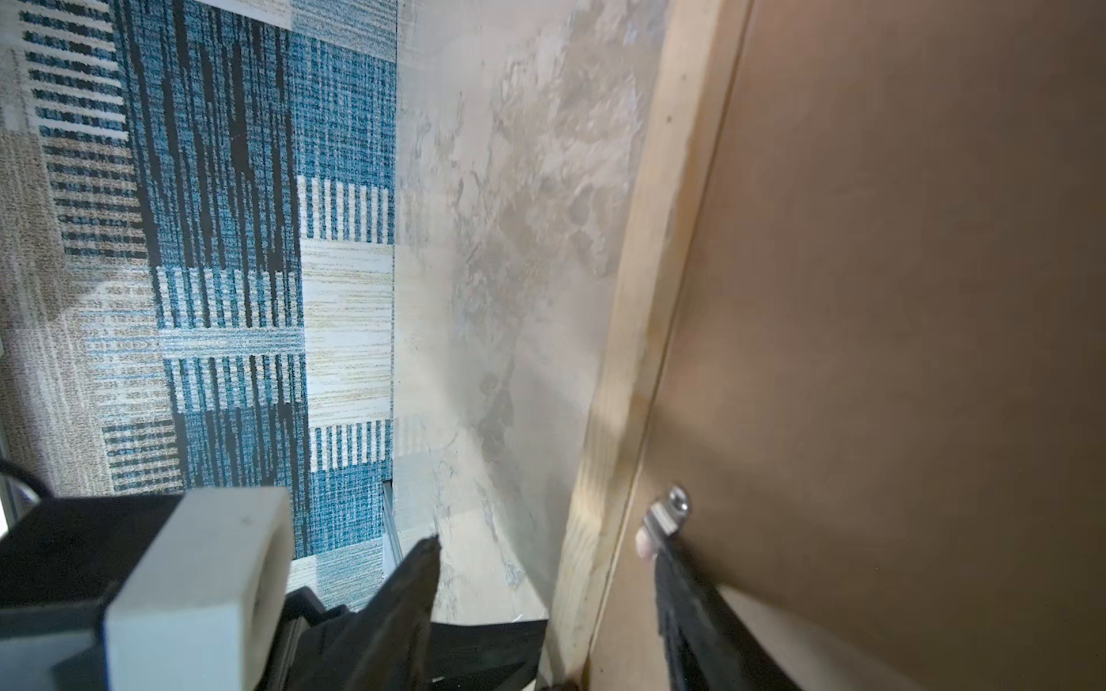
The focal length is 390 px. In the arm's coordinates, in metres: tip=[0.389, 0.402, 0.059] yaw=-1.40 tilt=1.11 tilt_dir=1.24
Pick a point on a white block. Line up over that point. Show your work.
White block: pixel (193, 612)
Going straight down, the gripper lands at: (630, 532)
Error right in the image ≈ -0.008 m
Error up in the image ≈ 0.006 m, ignoring height (the point only appears below the landing spot because of the viewpoint)
Image right, in the arm's axes = (cos(yaw), sin(yaw)) = (cos(-1.40), sin(-1.40)) = (0.170, -0.985)
Image up, in the arm's axes = (-sin(yaw), cos(yaw)) = (0.985, 0.170)
Move = error right · image right + error up · image up = -0.008 · (0.170, -0.985) + 0.006 · (0.985, 0.170) = (0.005, 0.009) m
Target = tip + move = (0.389, 0.402) + (0.005, 0.009) = (0.394, 0.411) m
Distance to move = √(0.005² + 0.009²) = 0.010 m
Lined up to begin with (within 0.02 m)? 0.010 < 0.02, so yes
